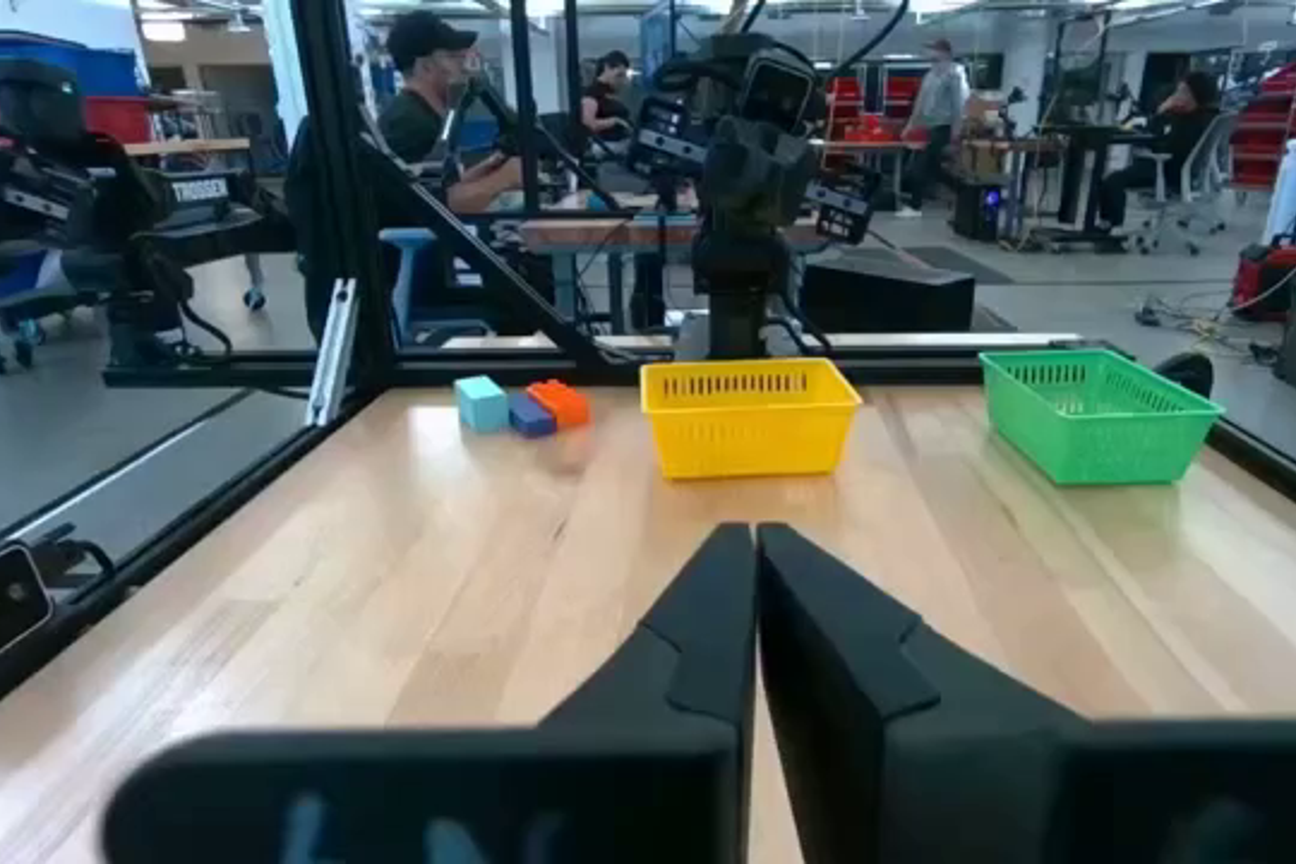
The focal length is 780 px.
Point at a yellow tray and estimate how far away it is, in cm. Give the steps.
Location: (747, 416)
Opposite edges: (652, 421), (853, 414)
Span in the image = sqrt((853 - 652)^2 + (421 - 414)^2) = 201 px
True span: about 13.8 cm
Depth = focal length * true span / span in the image = 780 * 13.8 / 201 = 53.6 cm
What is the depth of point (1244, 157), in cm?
476.5
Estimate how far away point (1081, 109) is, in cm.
474.3
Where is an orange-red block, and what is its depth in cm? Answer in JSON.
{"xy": [565, 404], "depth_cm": 66.6}
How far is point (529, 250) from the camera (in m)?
2.02
